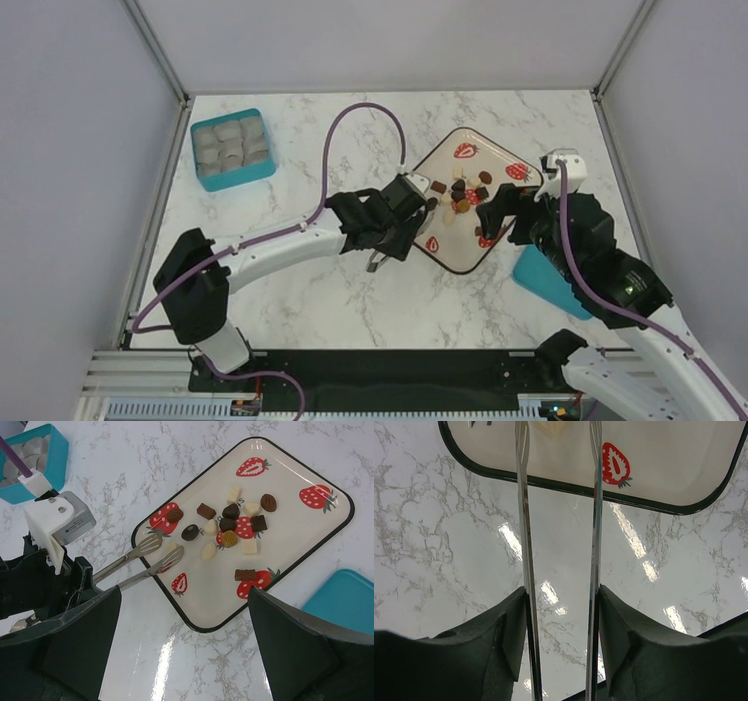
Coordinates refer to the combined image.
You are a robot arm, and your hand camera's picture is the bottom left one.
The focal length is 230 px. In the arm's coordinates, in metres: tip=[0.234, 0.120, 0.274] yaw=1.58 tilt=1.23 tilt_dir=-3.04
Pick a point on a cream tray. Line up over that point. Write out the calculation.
Cream tray: pixel (280, 546)
Spot straight below the gripper: (225, 624)
Offset right in the image ≈ 0.105 m
Offset up in the image ≈ 0.130 m
Image right, in the arm's axes = (cos(yaw), sin(yaw)) = (cos(1.58), sin(1.58)) = (-0.009, 1.000)
Image up, in the arm's axes = (-sin(yaw), cos(yaw)) = (-1.000, -0.009)
Move = offset right * image right + offset up * image up = 0.105 * (-0.009, 1.000) + 0.130 * (-1.000, -0.009) = (-0.131, 0.104) m
New position = tip + move = (0.234, 0.120) + (-0.131, 0.104) = (0.103, 0.224) m
Length of the move = sqrt((-0.131)^2 + 0.104^2) = 0.167 m
Lined up before moving (within 0.02 m)? 0.167 >= 0.02, so no
